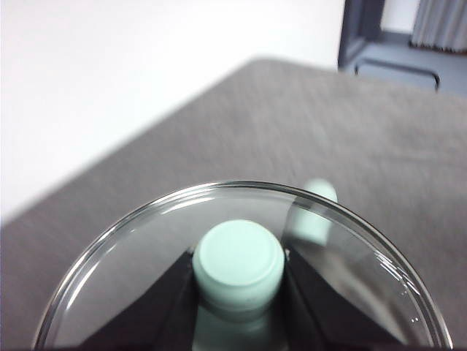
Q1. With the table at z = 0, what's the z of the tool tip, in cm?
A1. The tips are 21.8 cm up.

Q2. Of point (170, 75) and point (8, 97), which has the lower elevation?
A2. Point (170, 75) is lower.

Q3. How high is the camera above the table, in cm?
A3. It's 32.2 cm up.

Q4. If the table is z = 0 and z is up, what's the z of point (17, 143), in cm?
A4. It's 8.3 cm up.

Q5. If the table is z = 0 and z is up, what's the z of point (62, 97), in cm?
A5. Its height is 11.1 cm.

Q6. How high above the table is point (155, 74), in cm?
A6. Its height is 8.2 cm.

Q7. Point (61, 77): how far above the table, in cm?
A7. It's 13.7 cm up.

